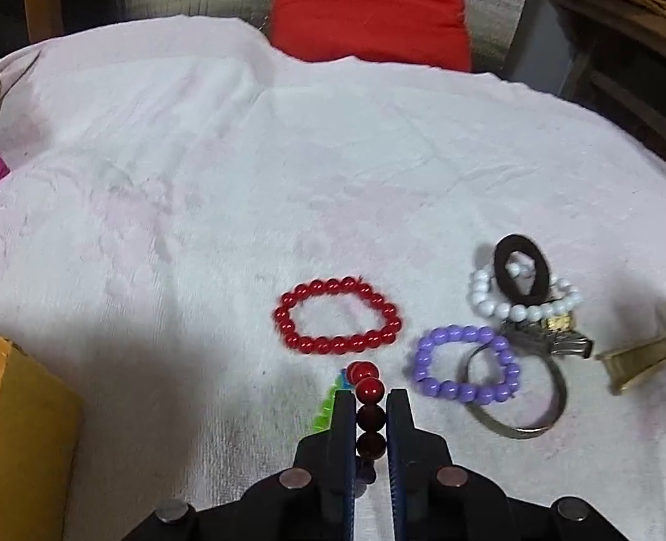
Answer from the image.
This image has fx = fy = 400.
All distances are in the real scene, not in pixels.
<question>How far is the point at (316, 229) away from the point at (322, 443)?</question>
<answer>around 18.7cm</answer>
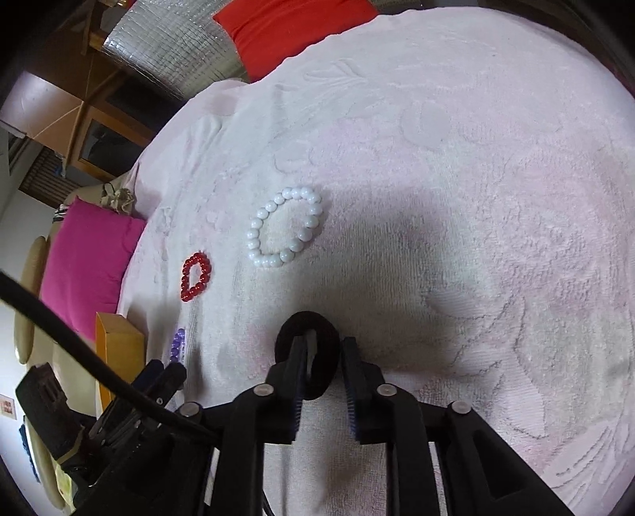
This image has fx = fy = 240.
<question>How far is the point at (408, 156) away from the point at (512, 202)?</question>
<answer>around 7.4cm</answer>
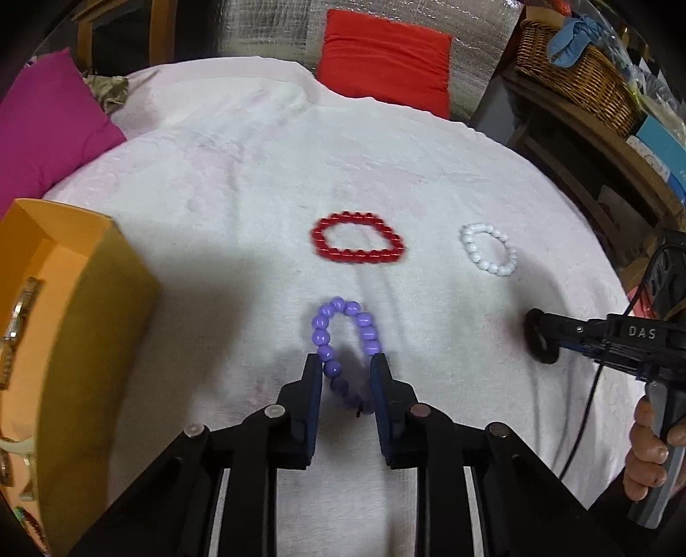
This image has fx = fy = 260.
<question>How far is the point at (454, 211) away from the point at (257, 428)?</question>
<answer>around 24.9cm</answer>
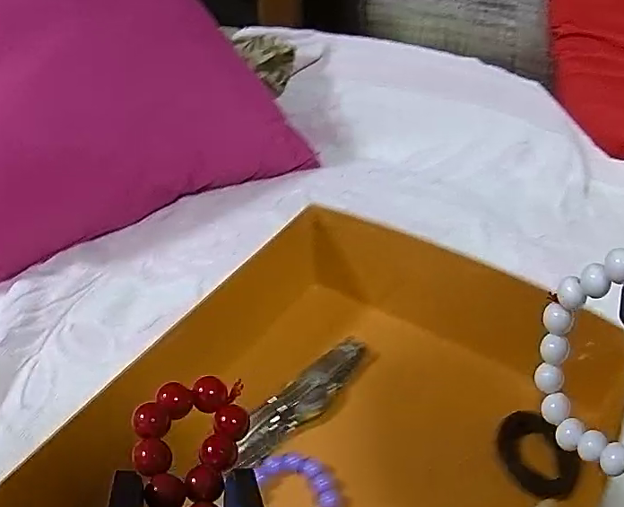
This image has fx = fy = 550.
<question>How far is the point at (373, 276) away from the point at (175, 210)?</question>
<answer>around 22.3cm</answer>
